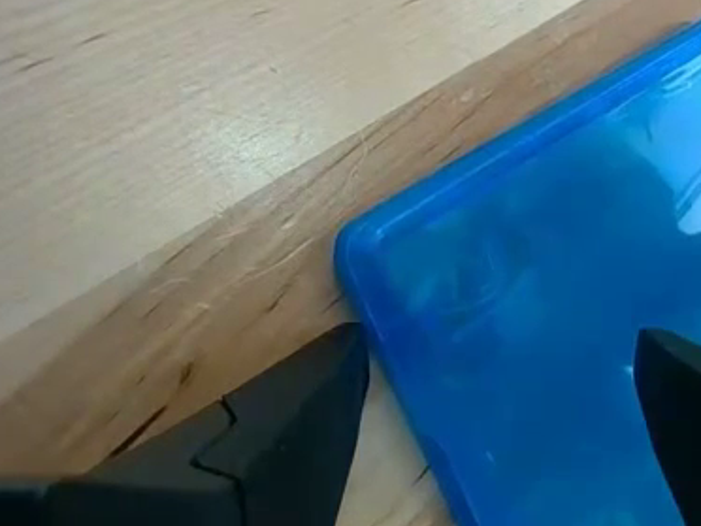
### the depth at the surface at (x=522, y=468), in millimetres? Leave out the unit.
120

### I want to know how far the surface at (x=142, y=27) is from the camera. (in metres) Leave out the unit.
0.081

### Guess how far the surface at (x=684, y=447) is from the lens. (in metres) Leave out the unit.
0.082

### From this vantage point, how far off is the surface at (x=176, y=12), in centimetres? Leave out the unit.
8.2

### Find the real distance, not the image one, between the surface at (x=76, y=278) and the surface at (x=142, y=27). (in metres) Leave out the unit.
0.032

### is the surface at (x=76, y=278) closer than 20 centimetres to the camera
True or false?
True

